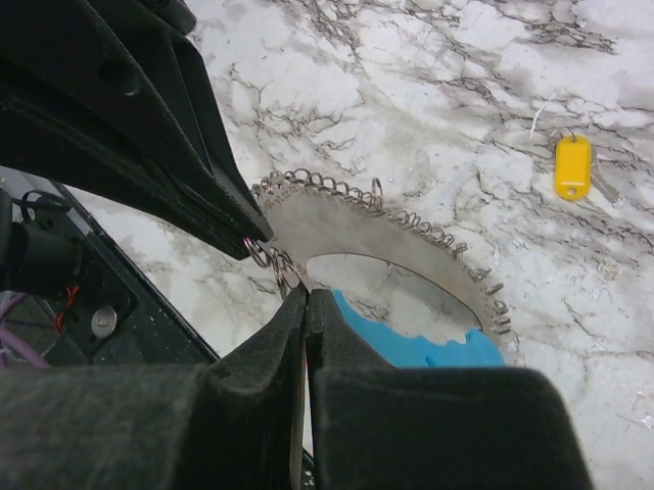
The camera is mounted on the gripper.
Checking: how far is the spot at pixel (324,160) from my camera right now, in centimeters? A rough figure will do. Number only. 35
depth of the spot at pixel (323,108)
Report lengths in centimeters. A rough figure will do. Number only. 37
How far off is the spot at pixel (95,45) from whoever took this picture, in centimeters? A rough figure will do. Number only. 9
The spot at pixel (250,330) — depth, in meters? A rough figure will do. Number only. 0.33
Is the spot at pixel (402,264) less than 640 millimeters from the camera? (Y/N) Y
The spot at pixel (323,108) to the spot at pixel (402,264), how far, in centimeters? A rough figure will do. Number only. 16
